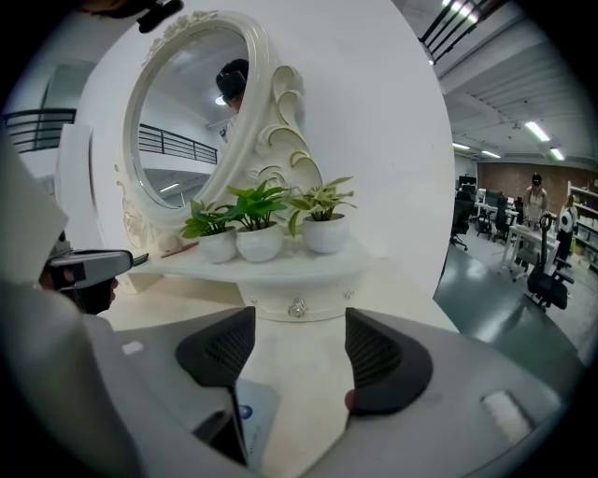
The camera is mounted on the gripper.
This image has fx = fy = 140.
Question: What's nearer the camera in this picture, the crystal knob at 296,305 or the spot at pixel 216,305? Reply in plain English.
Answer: The nearer one is the crystal knob at 296,305.

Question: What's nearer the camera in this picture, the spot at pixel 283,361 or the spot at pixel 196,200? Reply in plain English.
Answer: The nearer one is the spot at pixel 283,361.

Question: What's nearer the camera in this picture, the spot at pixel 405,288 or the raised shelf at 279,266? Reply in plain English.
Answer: The nearer one is the raised shelf at 279,266.

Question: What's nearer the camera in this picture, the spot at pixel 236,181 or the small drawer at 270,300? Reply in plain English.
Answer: The nearer one is the small drawer at 270,300.

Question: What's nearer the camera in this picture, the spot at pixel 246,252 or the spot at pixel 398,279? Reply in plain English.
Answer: The nearer one is the spot at pixel 246,252.

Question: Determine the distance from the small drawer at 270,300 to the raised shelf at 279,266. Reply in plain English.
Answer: Close to 51 mm.

